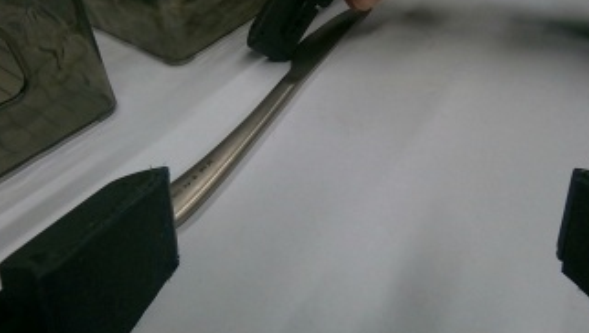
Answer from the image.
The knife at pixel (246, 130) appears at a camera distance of 20.3 cm.
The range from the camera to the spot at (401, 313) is 14.7 cm.
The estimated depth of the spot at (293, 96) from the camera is 22.5 cm.
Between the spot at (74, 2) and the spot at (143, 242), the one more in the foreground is the spot at (143, 242).
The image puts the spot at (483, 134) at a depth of 21.2 cm.
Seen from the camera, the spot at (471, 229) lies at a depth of 17.1 cm.
